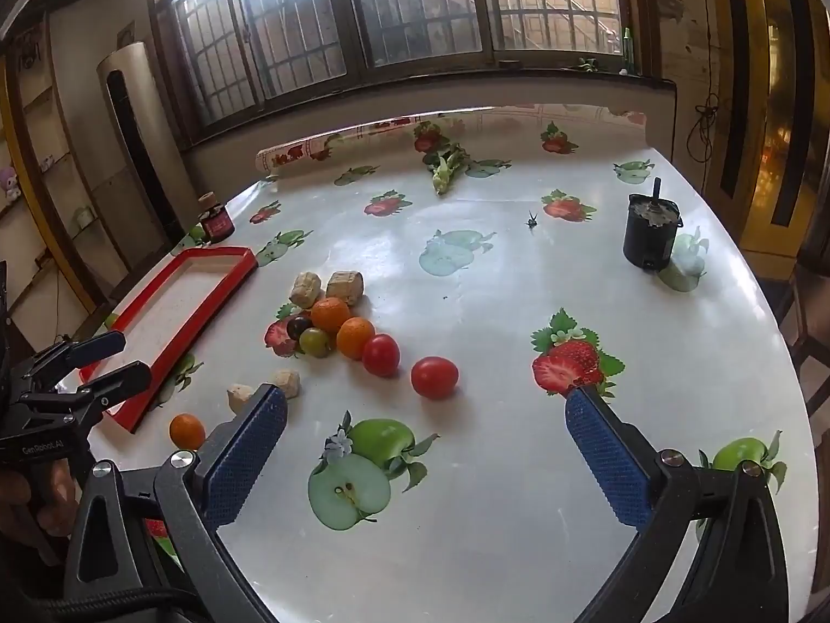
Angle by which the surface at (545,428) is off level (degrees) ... 0 degrees
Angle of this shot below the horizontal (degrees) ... 42 degrees
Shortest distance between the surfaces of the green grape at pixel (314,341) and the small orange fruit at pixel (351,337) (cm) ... 2.5 centimetres
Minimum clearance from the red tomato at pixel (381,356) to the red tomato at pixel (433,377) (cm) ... 2.3 centimetres
